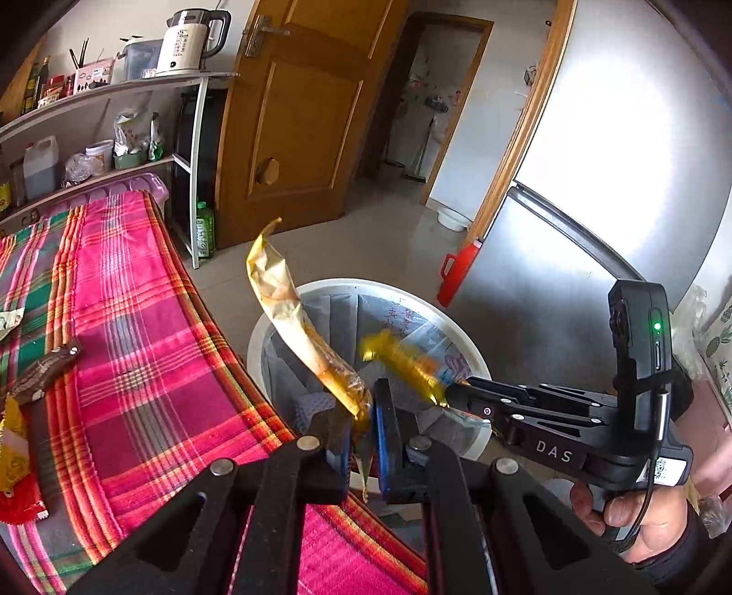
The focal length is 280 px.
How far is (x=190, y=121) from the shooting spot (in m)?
0.76

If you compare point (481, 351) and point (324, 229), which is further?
point (324, 229)

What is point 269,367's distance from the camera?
0.848 feet

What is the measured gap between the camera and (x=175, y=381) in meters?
0.14

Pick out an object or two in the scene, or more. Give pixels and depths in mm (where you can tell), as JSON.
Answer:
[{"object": "yellow chip bag", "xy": [284, 298]}, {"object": "blurred wrapper", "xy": [403, 366]}, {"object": "shelf rack", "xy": [192, 151], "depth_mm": 658}, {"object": "wooden door", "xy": [298, 128], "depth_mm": 975}, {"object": "silver fridge", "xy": [595, 206]}, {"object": "brown wrapper", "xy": [41, 371]}]

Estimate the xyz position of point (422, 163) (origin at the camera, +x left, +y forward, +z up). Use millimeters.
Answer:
(-791, 3214, 1956)

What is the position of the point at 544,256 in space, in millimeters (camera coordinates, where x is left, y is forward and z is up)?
(-391, 502, 125)

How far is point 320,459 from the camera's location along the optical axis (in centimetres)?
7.4

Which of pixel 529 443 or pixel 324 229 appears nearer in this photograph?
pixel 529 443

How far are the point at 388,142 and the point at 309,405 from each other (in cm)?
299.6

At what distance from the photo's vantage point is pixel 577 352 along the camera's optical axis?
1.645 ft

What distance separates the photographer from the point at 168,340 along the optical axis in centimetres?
15.6

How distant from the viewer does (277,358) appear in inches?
10.70

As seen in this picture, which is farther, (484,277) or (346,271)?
(346,271)

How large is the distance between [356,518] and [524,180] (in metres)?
0.64

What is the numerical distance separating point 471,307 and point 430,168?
3.14m

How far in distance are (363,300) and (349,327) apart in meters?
0.04

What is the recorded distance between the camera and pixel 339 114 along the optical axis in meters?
1.07
